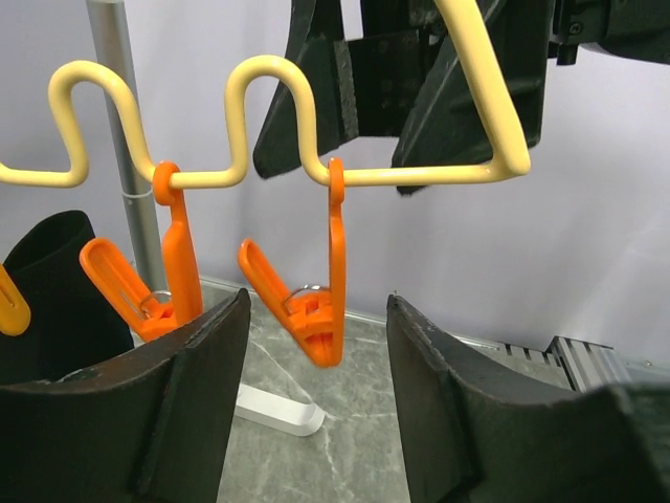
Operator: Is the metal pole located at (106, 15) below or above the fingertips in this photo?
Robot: above
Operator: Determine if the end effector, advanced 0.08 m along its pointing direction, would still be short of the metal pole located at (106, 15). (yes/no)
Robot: yes
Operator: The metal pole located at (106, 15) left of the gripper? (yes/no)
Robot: yes
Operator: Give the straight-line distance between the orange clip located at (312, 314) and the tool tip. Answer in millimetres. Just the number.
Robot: 13
